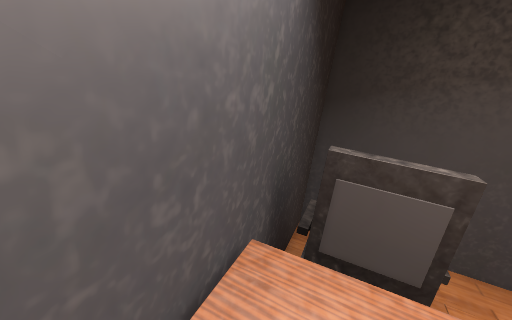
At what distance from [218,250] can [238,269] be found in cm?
8.1

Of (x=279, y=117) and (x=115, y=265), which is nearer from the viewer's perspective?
(x=115, y=265)

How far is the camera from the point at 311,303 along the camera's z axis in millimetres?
608

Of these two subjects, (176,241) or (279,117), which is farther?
(279,117)

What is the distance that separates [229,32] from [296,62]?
1.873 ft

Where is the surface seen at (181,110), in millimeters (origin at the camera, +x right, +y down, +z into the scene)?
(-132, -88, 418)

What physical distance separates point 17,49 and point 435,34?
7.306ft

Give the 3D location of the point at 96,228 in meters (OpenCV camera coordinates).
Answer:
(-0.215, 0.092, 0.319)

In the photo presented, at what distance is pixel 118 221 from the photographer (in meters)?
0.349

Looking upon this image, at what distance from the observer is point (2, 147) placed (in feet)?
0.699

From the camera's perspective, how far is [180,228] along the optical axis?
500mm

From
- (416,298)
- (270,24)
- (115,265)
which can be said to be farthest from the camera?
(416,298)

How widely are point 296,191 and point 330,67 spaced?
1043mm

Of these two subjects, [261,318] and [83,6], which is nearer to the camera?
[83,6]

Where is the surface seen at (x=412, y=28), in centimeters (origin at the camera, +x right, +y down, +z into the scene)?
(113.6, -95.5, 171.3)

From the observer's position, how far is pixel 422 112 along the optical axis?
5.931 ft

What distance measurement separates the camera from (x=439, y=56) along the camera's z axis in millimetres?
1690

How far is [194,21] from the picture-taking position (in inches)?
15.59

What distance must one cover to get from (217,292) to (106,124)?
49.9cm

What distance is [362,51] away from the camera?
1.869m

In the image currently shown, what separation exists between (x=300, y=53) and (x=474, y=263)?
7.298 feet

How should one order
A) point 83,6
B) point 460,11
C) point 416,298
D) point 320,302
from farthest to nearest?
point 460,11 → point 416,298 → point 320,302 → point 83,6

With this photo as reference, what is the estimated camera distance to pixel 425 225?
778 millimetres
